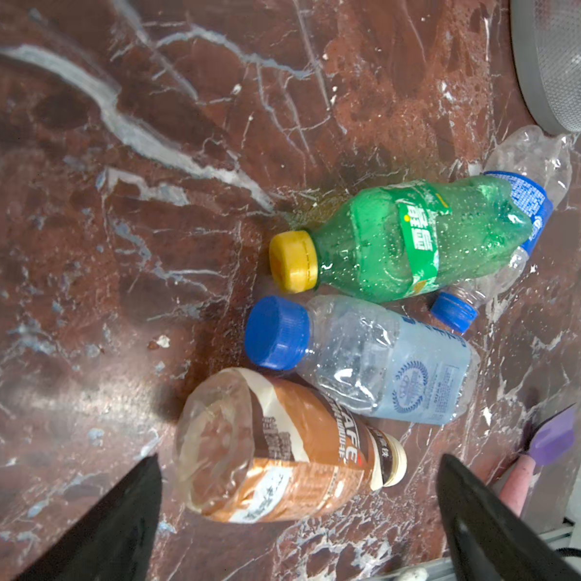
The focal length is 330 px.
The arm nudges the cream-capped NESCAFE bottle seen at (278, 454) directly toward the blue-capped bottle seen at (397, 370). In which image direction does the cream-capped NESCAFE bottle seen at (278, 454) move, left or right?
right
Looking at this photo's reflection in a mirror, which side of the picture is the green bottle seen at (413, 236) on, right or left?
left
If the blue-capped bottle seen at (397, 370) were pushed toward the left edge of the photo, would it get horizontally farther from the yellow cap seen at (294, 261)?
no
Discarding the one that sits lower in the picture, which of the yellow cap seen at (294, 261) or the blue-capped bottle seen at (397, 370) is kept?
the yellow cap
Which side of the green bottle seen at (413, 236) is the inner side, facing the yellow cap seen at (294, 261), in the image, left or right?
left
